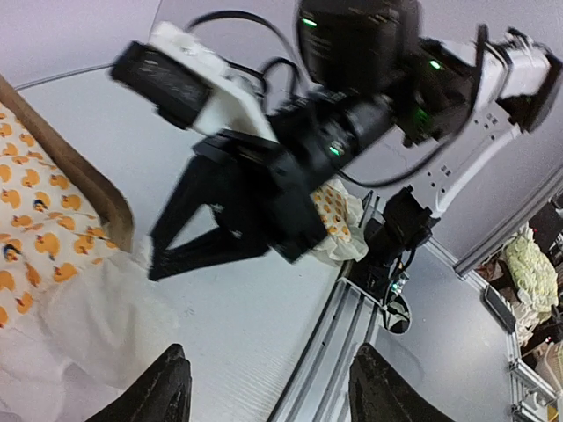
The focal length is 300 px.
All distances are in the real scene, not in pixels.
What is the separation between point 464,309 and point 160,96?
0.694 m

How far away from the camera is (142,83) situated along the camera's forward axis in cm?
12.6

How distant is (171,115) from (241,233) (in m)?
0.077

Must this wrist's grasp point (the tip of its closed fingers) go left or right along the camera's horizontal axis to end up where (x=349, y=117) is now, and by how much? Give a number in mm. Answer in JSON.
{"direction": "right", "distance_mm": 48}

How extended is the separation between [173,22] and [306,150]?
0.746 metres

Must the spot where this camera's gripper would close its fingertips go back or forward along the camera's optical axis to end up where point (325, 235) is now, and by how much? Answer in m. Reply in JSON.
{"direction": "forward", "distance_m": 0.071}

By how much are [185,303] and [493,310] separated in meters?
0.728

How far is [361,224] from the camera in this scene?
57.0 cm

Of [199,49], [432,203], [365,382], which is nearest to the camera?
[365,382]

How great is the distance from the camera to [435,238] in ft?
2.135

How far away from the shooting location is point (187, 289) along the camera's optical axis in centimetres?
34.4

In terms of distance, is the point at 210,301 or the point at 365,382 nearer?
the point at 365,382

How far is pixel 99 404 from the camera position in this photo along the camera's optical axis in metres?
0.208

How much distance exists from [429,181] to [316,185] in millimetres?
307

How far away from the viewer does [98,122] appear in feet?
1.558

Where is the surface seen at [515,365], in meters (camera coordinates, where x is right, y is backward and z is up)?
(0.556, -0.469, -0.367)

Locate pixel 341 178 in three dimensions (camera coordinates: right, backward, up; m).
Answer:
(0.156, -0.686, 0.064)

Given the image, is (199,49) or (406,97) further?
(406,97)

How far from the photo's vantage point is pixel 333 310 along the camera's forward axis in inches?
16.16

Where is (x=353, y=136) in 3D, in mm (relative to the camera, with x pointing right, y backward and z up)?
(50, -184, 44)

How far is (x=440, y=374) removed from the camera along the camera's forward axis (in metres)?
0.394

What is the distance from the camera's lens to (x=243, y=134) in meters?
0.157

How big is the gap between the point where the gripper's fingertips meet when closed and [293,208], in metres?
0.080

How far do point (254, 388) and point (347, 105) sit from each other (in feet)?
0.971

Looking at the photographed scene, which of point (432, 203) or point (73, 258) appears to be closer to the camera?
point (73, 258)

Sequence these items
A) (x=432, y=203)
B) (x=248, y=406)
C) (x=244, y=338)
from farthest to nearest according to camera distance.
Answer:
1. (x=432, y=203)
2. (x=244, y=338)
3. (x=248, y=406)

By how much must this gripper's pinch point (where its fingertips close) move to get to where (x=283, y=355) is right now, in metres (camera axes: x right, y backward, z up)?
(0.012, -0.243, -0.129)
